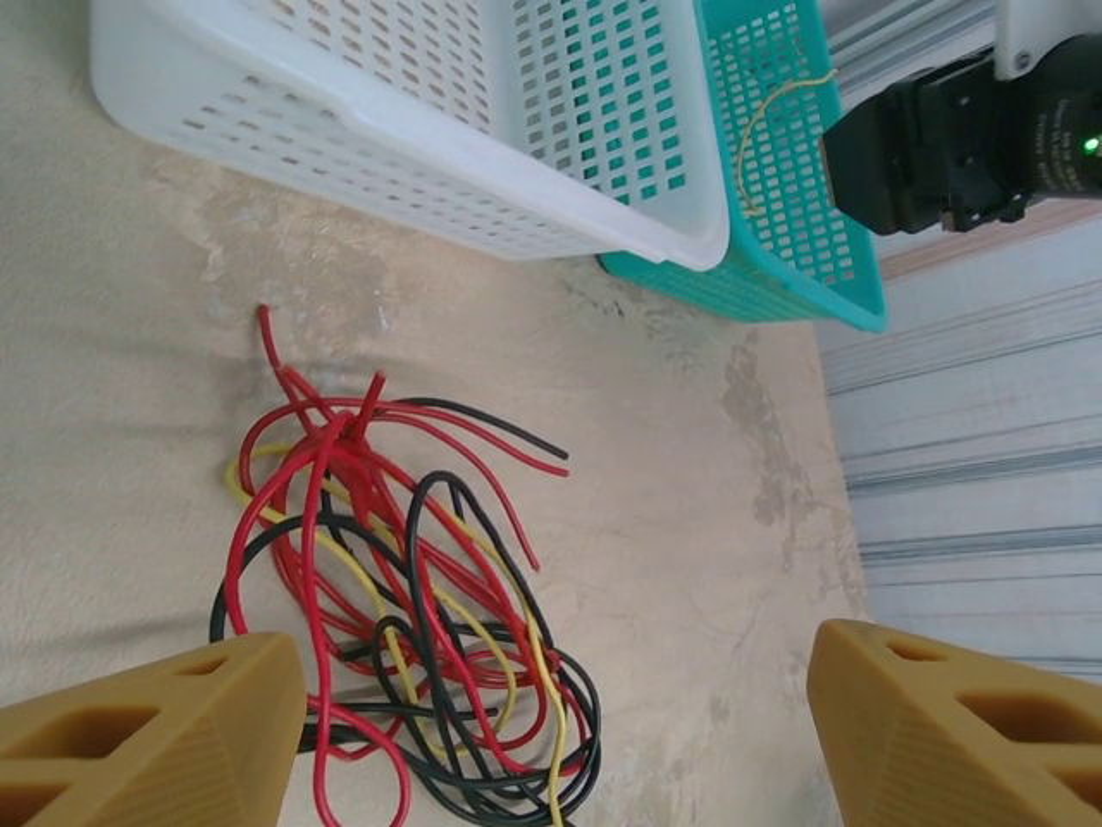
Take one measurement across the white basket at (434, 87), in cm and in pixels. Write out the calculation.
Real span ~ 23.5 cm
Opposite edges: (143, 135), (713, 135)
Span in pixels = 713 - 143 = 570 px
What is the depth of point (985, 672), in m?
0.073
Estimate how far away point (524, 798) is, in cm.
26.1
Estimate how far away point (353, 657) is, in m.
0.233
